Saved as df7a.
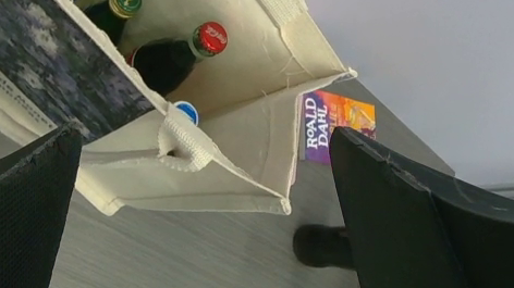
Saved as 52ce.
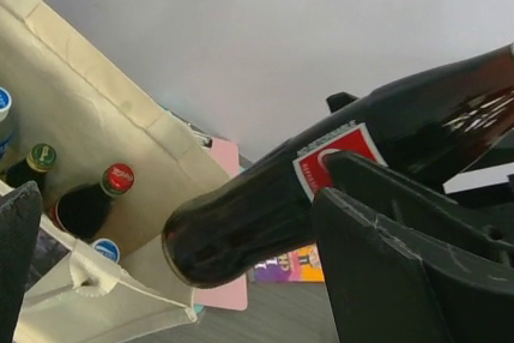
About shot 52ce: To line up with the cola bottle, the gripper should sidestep right.
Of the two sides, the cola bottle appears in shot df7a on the left.
